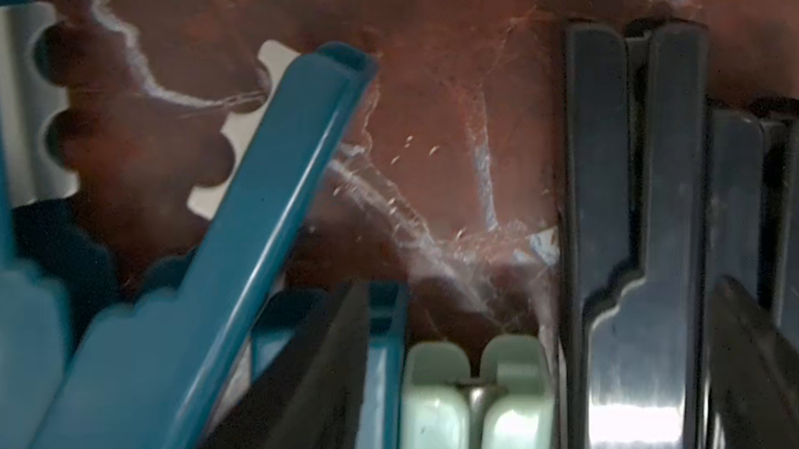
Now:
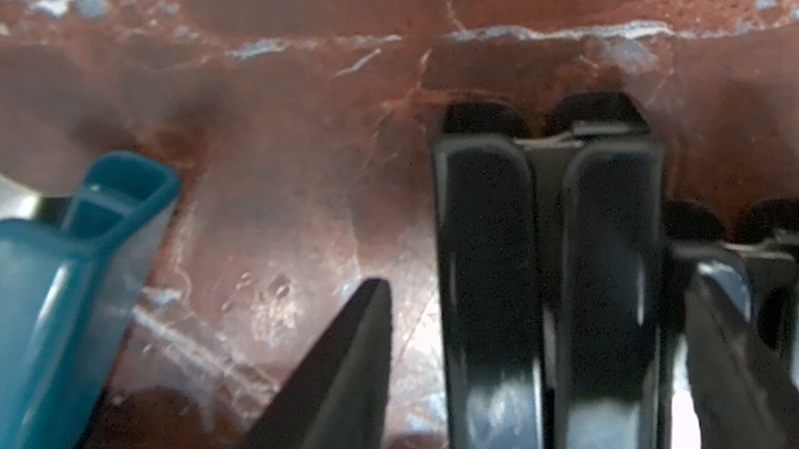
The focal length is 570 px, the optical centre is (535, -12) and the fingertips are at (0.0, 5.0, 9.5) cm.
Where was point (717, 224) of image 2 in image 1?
[734, 103]
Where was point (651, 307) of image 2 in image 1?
[702, 142]
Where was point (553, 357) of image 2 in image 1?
[637, 175]
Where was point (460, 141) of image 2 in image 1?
[582, 25]
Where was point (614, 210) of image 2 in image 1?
[680, 70]
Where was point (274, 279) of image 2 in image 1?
[429, 141]
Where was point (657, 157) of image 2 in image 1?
[704, 42]
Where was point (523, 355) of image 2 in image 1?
[618, 171]
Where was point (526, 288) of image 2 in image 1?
[621, 127]
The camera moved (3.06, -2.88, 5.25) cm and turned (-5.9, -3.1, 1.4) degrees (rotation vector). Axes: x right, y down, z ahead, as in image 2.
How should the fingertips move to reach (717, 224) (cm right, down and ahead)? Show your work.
Match in image 1: (734, 103)
Lens distortion: small
With the camera's turn undone = (734, 103) rotated by (5.9, 3.1, -1.4) degrees = (768, 39)
Disparity in y = 39 - 224 = -185 px
Pixels from centre = 39 - (-12) = 51 px
Depth = (focal length · move down - pixels from centre · move ahead) / disparity = (570 · (-2.88) - 51 · 5.25) / (-185) = (-1641.6 - 267.75) / (-185) = -1909.35 / (-185) = 10.3 cm
Right of the camera ≈ 3.3 cm
Down from the camera ≈ 4.0 cm
From the fingertips = (right, down, depth) - fingertips = (3.3, 4.0, 10.3) - (0.0, 5.0, 9.5) = (3.3, -1.0, 0.8) cm
Would the fingertips close on that exact spot? maybe
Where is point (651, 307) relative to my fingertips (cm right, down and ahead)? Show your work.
Match in image 1: (702, 142)
Lens distortion: small
With the camera's turn undone = (702, 142) rotated by (5.9, 3.1, -1.4) degrees = (735, 78)
Disparity in y = 78 - 307 = -229 px
Pixels from centre = 78 - (-12) = 90 px
Depth = (focal length · move down - pixels from centre · move ahead) / disparity = (570 · (-2.88) - 90 · 5.25) / (-229) = (-1641.6 - 472.5) / (-229) = -2114.1 / (-229) = 9.2 cm
Right of the camera ≈ 1.9 cm
Down from the camera ≈ 4.8 cm
From the fingertips = (right, down, depth) - fingertips = (1.9, 4.8, 9.2) - (0.0, 5.0, 9.5) = (1.9, -0.2, -0.3) cm
Would the fingertips close on that exact spot? yes
